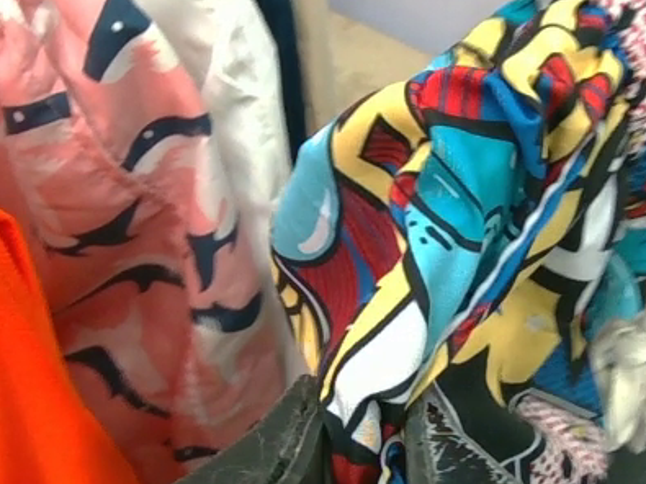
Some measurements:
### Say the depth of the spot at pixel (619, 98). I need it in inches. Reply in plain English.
The distance between the lens and the spot at pixel (619, 98) is 5.4 in.

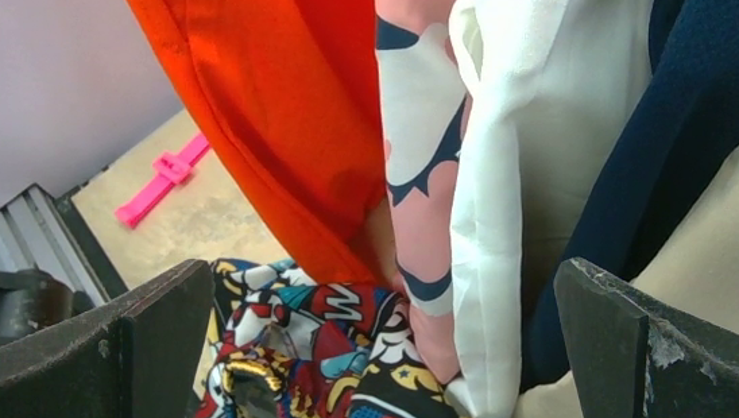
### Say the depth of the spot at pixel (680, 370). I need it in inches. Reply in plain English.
The distance between the lens and the spot at pixel (680, 370) is 3.4 in.

